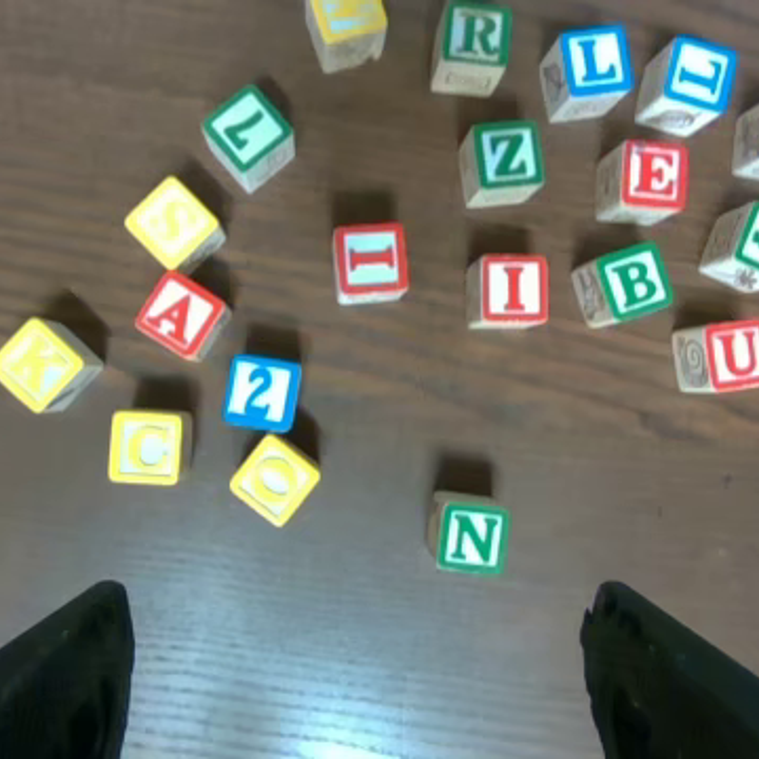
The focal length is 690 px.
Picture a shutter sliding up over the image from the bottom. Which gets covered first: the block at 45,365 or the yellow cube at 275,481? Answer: the yellow cube
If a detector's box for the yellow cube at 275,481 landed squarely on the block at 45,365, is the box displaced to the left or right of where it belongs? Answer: left
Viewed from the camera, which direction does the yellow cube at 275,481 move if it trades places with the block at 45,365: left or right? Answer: left
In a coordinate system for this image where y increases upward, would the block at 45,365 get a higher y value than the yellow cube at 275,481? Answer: yes
